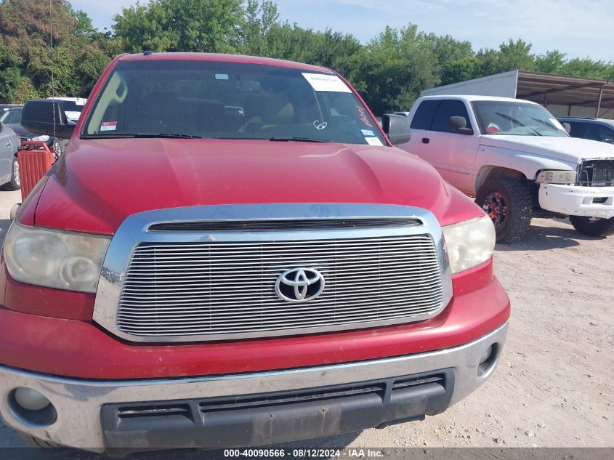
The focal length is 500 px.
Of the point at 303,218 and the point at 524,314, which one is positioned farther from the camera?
the point at 524,314

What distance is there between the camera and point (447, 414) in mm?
2758

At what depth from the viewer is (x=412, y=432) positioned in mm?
2590

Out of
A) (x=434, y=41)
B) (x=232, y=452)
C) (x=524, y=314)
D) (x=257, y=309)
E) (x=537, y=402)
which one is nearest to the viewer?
(x=257, y=309)

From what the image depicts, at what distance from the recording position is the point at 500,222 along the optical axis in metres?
6.56

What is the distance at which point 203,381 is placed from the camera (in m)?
1.66

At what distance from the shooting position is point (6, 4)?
40.3 meters

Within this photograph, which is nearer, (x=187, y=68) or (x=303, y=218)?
(x=303, y=218)

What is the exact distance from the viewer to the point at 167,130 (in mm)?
2795

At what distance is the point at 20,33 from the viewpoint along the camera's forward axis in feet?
125

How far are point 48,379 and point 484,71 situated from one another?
54.6 metres

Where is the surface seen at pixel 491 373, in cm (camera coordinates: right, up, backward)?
(81, -63, -218)

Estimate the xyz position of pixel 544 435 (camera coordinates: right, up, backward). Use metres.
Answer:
(1.24, -1.08, -2.61)

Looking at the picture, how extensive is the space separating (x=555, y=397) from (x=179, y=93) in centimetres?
292

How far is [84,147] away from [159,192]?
0.86 meters

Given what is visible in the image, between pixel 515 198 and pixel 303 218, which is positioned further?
pixel 515 198

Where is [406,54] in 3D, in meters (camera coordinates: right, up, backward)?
(10.20, 17.95, -51.16)

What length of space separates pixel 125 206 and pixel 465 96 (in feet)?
23.3

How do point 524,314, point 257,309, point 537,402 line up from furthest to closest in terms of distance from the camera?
point 524,314, point 537,402, point 257,309

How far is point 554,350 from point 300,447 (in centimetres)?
218

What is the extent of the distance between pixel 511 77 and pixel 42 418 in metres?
18.6

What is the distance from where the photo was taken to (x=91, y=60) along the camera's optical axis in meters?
37.8

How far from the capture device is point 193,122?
9.45 feet
